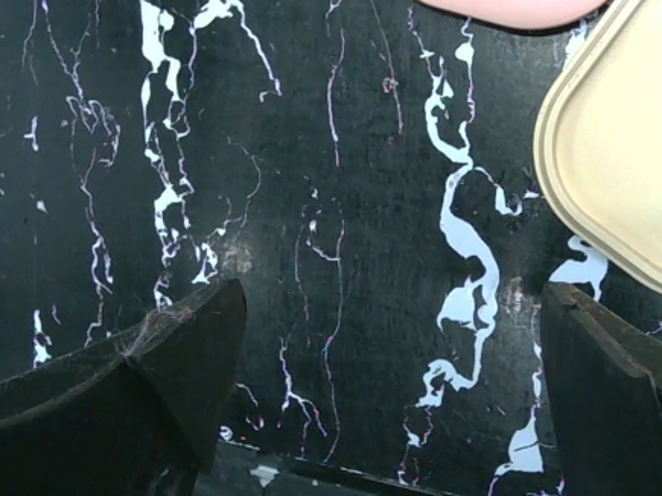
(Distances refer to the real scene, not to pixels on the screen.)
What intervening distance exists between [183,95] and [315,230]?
85 mm

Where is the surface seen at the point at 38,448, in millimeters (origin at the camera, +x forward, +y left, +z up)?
(75, 30, -21)

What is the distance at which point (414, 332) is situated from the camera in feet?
0.870

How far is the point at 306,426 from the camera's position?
293mm

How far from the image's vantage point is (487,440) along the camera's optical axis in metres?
0.258

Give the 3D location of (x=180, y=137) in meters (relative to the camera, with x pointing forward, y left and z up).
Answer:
(0.300, 0.065, 0.049)

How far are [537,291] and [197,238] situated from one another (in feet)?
0.495

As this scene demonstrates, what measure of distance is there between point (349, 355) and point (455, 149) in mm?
96

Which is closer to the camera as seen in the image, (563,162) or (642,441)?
(642,441)

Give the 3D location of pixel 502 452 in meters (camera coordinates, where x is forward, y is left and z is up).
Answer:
(0.256, -0.068, -0.081)

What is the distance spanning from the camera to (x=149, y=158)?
1.011 feet

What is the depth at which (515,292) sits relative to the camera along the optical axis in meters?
0.245

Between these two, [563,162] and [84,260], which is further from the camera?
[84,260]

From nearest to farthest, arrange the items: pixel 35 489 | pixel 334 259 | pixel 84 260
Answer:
pixel 35 489 → pixel 334 259 → pixel 84 260

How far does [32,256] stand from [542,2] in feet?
0.879

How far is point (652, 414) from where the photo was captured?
0.246 ft

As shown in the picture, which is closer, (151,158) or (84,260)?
(151,158)

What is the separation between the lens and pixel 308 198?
0.277 m

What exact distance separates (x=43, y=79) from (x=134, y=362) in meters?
0.271

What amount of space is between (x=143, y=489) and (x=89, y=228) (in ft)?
0.809

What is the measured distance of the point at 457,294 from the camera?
255mm

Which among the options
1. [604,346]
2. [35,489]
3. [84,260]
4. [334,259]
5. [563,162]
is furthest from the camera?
[84,260]

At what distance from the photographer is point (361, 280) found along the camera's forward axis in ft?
0.892
